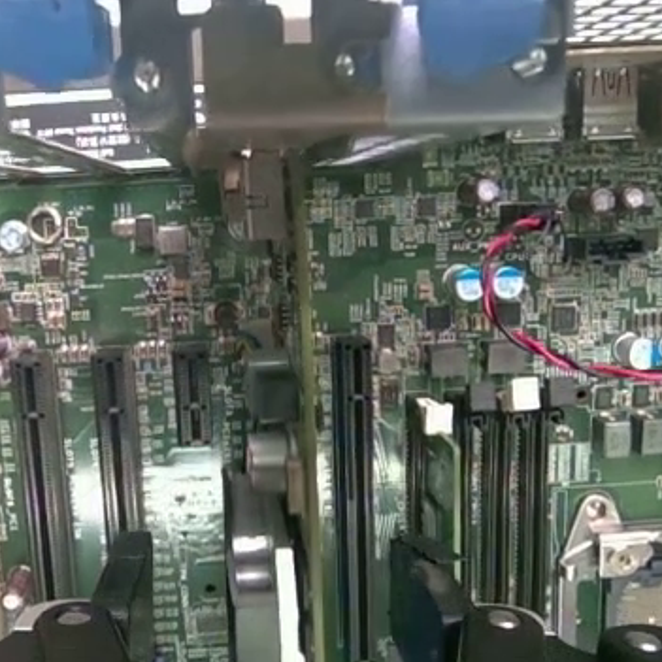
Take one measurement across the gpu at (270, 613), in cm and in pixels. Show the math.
Real size ≈ 1.1 cm
Opposite edges: (231, 615), (297, 612)
Size in the image = sqrt((297 - 231)^2 + (615 - 612)^2) = 66 px
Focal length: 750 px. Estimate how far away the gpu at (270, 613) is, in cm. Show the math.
Depth = focal length * real size / size in the image = 750 * 1.1 / 66 = 12.5 cm
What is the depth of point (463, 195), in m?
0.19
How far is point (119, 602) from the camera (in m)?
0.11
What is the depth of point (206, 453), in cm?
19.8
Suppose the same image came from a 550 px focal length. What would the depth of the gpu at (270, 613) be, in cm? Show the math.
Depth = focal length * real size / size in the image = 550 * 1.1 / 66 = 9.2 cm
